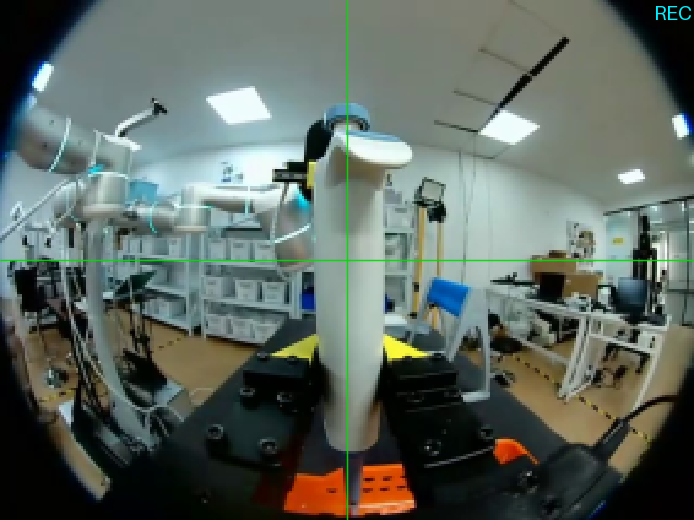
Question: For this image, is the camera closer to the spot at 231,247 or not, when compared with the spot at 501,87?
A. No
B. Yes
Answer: A. No

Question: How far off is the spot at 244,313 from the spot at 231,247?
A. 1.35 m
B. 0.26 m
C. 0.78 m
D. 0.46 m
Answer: C. 0.78 m

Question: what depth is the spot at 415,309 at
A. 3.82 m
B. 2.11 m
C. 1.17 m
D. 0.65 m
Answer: B. 2.11 m

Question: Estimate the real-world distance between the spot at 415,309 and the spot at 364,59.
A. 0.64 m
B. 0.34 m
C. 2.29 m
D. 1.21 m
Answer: C. 2.29 m

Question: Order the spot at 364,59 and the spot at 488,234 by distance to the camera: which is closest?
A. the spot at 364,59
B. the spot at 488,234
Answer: A. the spot at 364,59

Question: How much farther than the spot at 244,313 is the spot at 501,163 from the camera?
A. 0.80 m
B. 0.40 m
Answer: B. 0.40 m

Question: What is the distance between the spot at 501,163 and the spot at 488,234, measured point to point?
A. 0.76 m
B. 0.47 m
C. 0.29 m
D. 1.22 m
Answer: D. 1.22 m

